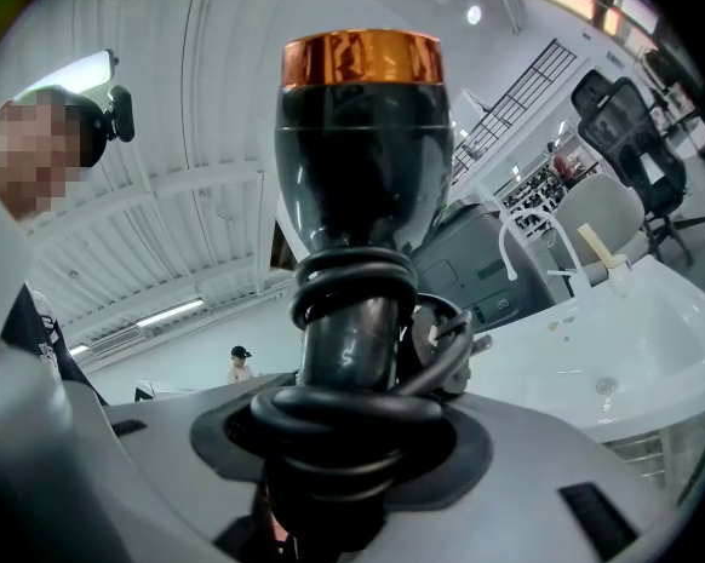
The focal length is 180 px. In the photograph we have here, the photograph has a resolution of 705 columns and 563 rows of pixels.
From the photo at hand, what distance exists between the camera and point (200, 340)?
333.7 centimetres

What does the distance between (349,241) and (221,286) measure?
409.4cm

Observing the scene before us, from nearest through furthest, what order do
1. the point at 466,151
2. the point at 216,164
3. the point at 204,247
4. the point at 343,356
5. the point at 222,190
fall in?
the point at 343,356 < the point at 216,164 < the point at 222,190 < the point at 204,247 < the point at 466,151

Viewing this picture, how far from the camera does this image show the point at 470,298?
79.6 centimetres

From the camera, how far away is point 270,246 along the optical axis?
270.6 cm

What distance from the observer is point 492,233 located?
0.69 m

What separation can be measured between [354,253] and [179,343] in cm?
522.2

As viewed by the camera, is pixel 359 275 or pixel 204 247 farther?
pixel 204 247

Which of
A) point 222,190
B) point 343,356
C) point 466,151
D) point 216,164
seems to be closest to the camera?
point 343,356

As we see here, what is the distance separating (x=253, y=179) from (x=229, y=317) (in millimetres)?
3521

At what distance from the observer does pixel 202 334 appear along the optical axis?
11.223 feet

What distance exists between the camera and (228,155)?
135.7 centimetres

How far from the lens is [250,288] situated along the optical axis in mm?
4005

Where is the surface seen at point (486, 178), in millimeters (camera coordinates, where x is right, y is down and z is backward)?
(3708, -2846, -4098)

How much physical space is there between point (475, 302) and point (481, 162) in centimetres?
556.3

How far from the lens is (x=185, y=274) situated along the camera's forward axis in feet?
7.60

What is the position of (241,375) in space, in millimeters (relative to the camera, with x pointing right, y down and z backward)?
(-1399, 1200, -1938)

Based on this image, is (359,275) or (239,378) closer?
(359,275)

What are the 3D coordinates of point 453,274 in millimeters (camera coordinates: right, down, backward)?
(492, -37, -835)

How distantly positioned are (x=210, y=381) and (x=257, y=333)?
1.54 m

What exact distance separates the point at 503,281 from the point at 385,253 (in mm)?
869

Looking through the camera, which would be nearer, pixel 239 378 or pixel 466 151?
pixel 239 378

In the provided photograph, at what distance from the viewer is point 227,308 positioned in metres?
3.77
